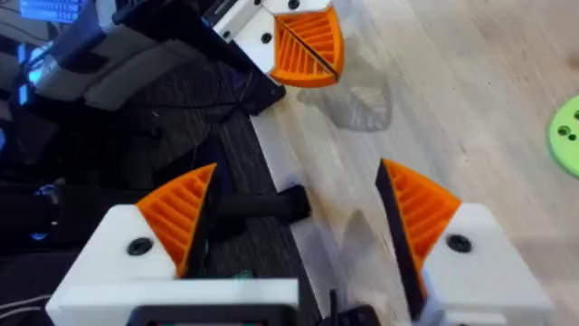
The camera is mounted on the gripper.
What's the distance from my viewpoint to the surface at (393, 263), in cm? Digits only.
38.9
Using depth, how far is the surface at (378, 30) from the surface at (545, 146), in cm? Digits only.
23.8
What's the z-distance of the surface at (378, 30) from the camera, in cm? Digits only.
44.0
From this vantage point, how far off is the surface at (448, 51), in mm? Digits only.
394
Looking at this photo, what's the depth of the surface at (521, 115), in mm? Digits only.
349
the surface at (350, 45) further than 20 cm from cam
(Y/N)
Y
